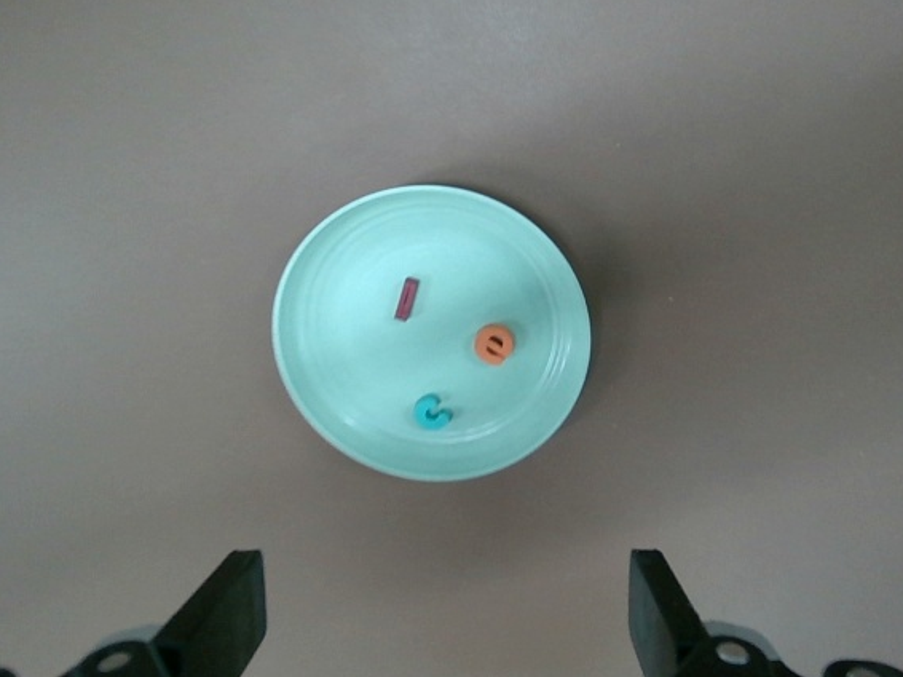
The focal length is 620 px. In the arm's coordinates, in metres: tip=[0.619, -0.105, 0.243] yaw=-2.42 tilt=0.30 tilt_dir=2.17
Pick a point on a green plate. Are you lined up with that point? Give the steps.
Green plate: at (358, 366)
Going straight down, the gripper lands at: (484, 282)
Gap right in the image: about -0.085 m
Gap up in the image: about -0.056 m
Image right, in the arm's axes = (cos(yaw), sin(yaw)) = (cos(-2.42), sin(-2.42)) = (-0.751, -0.661)
Image up, in the arm's axes = (-sin(yaw), cos(yaw)) = (0.661, -0.751)
Move = gap right * image right + gap up * image up = -0.085 * (-0.751, -0.661) + (-0.056) * (0.661, -0.751) = (0.027, 0.098) m
Target = tip + move = (0.619, -0.105) + (0.027, 0.098) = (0.646, -0.007) m
Length of the move = sqrt(0.027^2 + 0.098^2) = 0.102 m
Lined up (within 0.02 m)? 0.102 >= 0.02, so no
